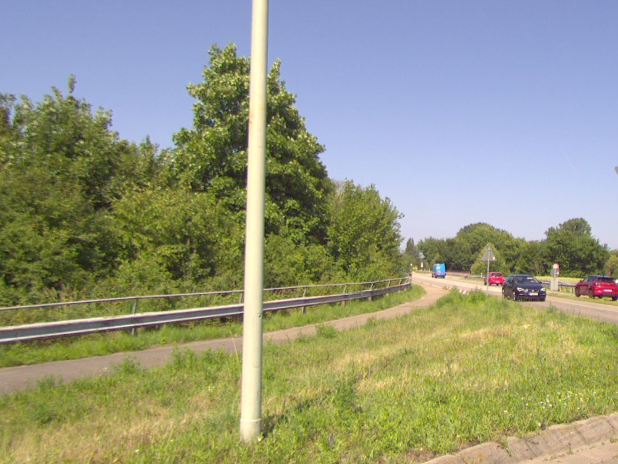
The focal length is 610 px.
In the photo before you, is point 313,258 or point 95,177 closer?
point 95,177

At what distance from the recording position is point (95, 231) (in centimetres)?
1844

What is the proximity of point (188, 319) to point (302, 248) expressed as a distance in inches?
430

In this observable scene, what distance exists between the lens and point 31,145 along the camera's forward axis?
21235 millimetres

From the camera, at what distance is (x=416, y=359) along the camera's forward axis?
9.12 metres

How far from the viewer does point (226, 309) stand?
17553 millimetres

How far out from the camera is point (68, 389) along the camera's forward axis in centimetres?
885

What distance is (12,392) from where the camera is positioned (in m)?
8.65

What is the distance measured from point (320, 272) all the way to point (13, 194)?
13717mm

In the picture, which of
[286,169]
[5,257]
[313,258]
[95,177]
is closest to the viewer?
[5,257]

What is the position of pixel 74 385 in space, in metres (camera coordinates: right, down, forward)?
(-3.31, 2.14, 9.26)

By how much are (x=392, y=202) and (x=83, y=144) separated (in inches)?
1018

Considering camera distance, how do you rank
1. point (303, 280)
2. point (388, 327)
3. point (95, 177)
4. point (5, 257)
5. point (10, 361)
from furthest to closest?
1. point (303, 280)
2. point (95, 177)
3. point (388, 327)
4. point (5, 257)
5. point (10, 361)

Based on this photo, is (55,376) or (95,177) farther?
(95,177)

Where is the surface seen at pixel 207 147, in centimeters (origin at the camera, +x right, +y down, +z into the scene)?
(-443, -360, 2869)

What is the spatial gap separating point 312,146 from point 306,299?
10.8 metres

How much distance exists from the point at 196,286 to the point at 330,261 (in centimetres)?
1124

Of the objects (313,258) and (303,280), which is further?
(313,258)

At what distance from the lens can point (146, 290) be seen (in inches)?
635

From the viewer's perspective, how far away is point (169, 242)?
1981 centimetres

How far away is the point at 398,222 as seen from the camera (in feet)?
160

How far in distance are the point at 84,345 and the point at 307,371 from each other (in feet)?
17.4

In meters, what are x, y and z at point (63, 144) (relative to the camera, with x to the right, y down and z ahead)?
(-7.38, -2.53, 20.33)
